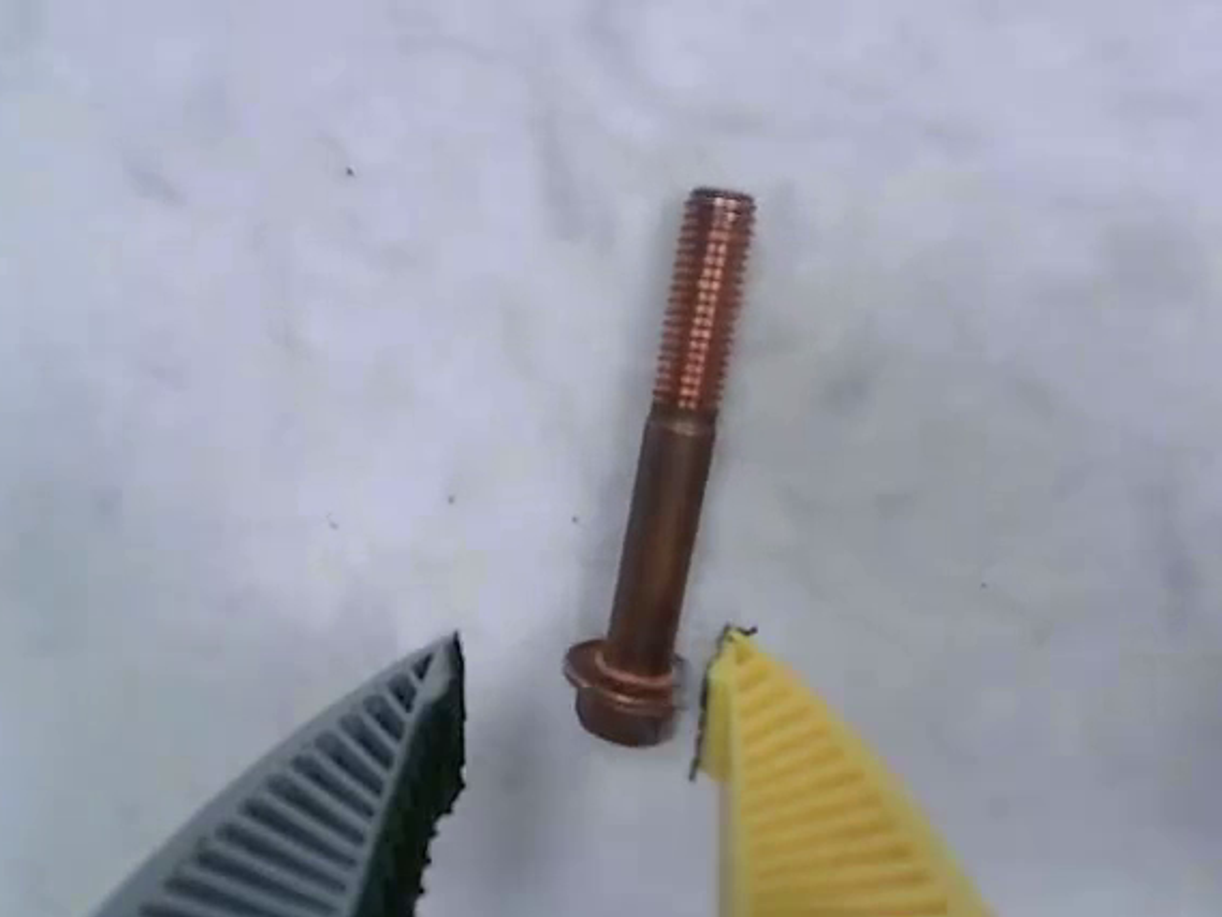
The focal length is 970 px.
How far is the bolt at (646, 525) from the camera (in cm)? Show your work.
Actual span ≈ 7.1 cm
Edge pixels: (611, 741), (701, 190)
Span in pixels = √((701 − 611)² + (741 − 190)²) = 558 px
Depth = focal length × actual span ÷ span in pixels = 970 × 7.1 ÷ 558 = 12.3 cm
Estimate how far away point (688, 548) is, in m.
0.125
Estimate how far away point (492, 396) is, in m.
0.126
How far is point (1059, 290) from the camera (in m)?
0.118
